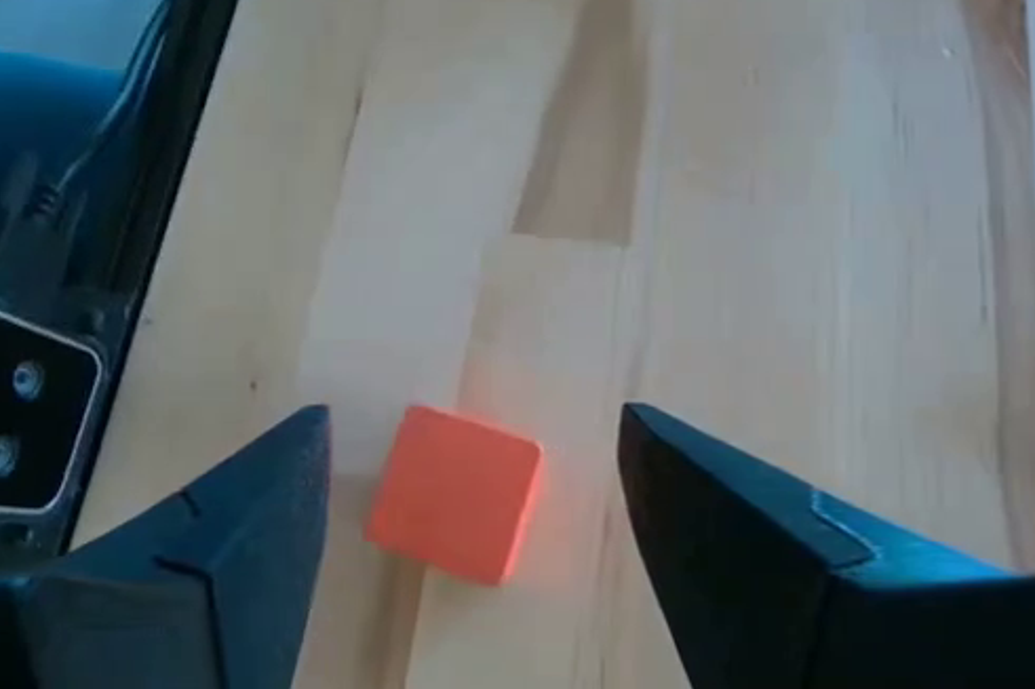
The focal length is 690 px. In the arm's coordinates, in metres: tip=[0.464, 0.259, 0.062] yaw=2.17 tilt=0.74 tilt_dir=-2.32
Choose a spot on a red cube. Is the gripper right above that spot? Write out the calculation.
Red cube: at (458, 491)
Going straight down, the gripper lands at: (500, 458)
Offset right in the picture ~ -0.009 m
Offset up in the picture ~ -0.006 m
Picture right, in the arm's axes = (cos(yaw), sin(yaw)) = (cos(2.17), sin(2.17)) = (-0.564, 0.826)
Picture up, in the arm's axes = (-sin(yaw), cos(yaw)) = (-0.826, -0.564)
Move = offset right * picture right + offset up * picture up = -0.009 * (-0.564, 0.826) + (-0.006) * (-0.826, -0.564) = (0.010, -0.004) m
New position = tip + move = (0.464, 0.259) + (0.010, -0.004) = (0.474, 0.255) m
Distance to move = sqrt(0.010**2 + (-0.004)**2) = 0.011 m
Lined up (within 0.02 m)? 0.011 < 0.02, so yes
